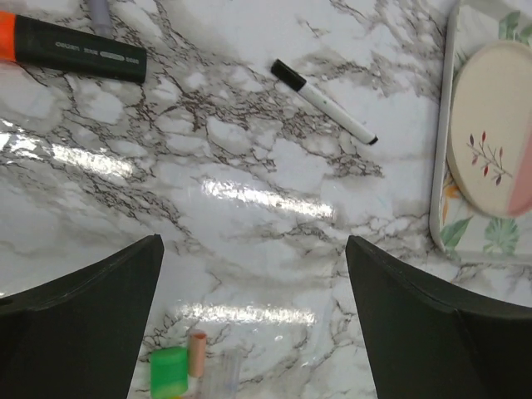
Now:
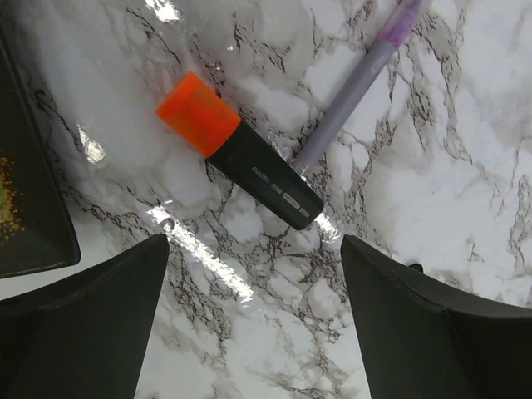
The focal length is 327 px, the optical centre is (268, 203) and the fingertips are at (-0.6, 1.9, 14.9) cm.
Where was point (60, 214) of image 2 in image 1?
out of view
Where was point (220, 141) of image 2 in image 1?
[10, 33]
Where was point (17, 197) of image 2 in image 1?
out of view
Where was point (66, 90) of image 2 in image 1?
out of view
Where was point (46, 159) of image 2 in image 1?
out of view
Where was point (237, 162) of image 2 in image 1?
[38, 44]
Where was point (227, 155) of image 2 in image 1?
[25, 42]
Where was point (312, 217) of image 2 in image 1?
[143, 61]
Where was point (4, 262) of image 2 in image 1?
out of view
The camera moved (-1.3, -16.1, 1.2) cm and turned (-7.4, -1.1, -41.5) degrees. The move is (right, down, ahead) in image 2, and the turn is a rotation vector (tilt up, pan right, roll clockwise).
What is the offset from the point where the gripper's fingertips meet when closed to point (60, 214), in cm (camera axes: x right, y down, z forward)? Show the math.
In image 1: out of view, so can't triangulate
Depth ≈ 14.9 cm
Right of the camera = (x - centre x) × depth / focal length = (60 - 268) × 14.9 / 327 = -9.5 cm
Down from the camera = (y - centre y) × depth / focal length = (214 - 203) × 14.9 / 327 = 0.5 cm
Offset = (right, down, depth) - fingertips = (-9.5, 0.5, 14.9) - (-0.6, 1.9, 14.9) = (-8.9, -1.4, 0.0) cm
Between the fingers? no
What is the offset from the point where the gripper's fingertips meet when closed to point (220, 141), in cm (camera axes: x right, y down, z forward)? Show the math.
In image 1: (10, 33)
Lens distortion: small
Corrected for the turn = (10, 33) rotated by (7.4, 1.1, 41.5) degrees = (201, -165)
Shift in y = -165 - 141 = -306 px
Pixels from centre = -165 - 203 = -368 px
Depth = (focal length × move down - pixels from centre × move ahead) / shift = (327 × (-16.1) - (-368) × 1.2) / (-306) = (-5264.7 - (-441.6)) / (-306) = -4823.1 / (-306) = 15.8 cm
Right of the camera = (x - centre x) × depth / focal length = (220 - 268) × 15.8 / 327 = -2.3 cm
Down from the camera = (y - centre y) × depth / focal length = (141 - 203) × 15.8 / 327 = -3.0 cm
Offset = (right, down, depth) - fingertips = (-2.3, -3.0, 15.8) - (-0.6, 1.9, 14.9) = (-1.7, -4.9, 0.9) cm
Between the fingers? no
